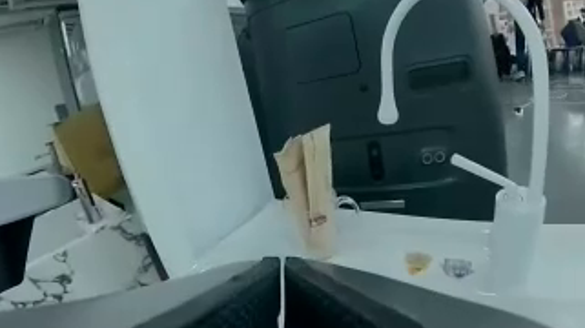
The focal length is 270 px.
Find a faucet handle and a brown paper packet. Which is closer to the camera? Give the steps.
Faucet handle: pixel (482, 174), depth ≈ 25.5 cm
Brown paper packet: pixel (312, 184), depth ≈ 35.4 cm
Compare the depths: 25.5 < 35.4
Answer: faucet handle
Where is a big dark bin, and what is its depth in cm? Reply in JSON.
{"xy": [359, 66], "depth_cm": 52.1}
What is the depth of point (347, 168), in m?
0.590
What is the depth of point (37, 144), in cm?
258.9
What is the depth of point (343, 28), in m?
0.515
